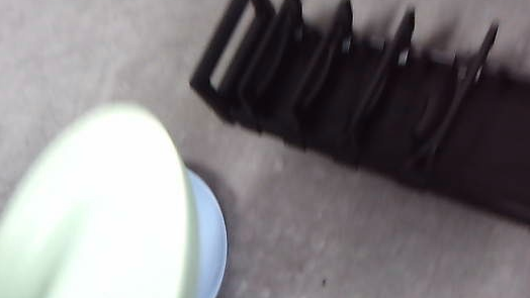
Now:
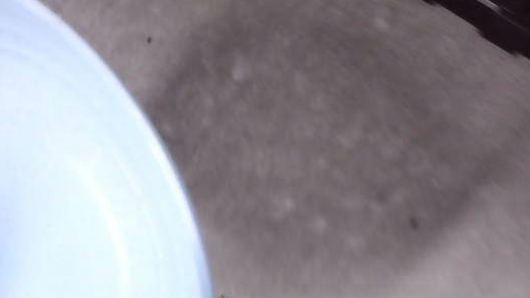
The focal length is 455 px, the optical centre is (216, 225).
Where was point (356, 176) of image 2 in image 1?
[282, 257]
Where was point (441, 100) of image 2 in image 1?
[322, 203]
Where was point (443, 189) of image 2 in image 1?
[336, 256]
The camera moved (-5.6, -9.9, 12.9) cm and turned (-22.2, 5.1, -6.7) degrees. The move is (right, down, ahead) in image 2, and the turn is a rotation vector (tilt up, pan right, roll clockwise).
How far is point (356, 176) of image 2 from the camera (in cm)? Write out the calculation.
In image 1: (282, 257)
Lens distortion: small
Without the rotation = (282, 257) rotated by (22.2, -5.1, 6.7) degrees = (249, 82)
Disparity in x = 249 - 356 = -107 px
Pixels from centre = 249 - 216 = 33 px
Depth = (focal length × move right - pixels from centre × move ahead) / disparity = (455 × (-5.6) - 33 × 12.9) / (-107) = (-2548 - 425.7) / (-107) = -2973.7 / (-107) = 27.8 cm
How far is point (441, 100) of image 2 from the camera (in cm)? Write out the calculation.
In image 1: (322, 203)
Lens distortion: small
Without the rotation = (322, 203) rotated by (22.2, -5.1, 6.7) degrees = (301, 27)
Disparity in x = 301 - 441 = -140 px
Pixels from centre = 301 - 216 = 85 px
Depth = (focal length × move right - pixels from centre × move ahead) / disparity = (455 × (-5.6) - 85 × 12.9) / (-140) = (-2548 - 1096.5) / (-140) = -3644.5 / (-140) = 26.0 cm
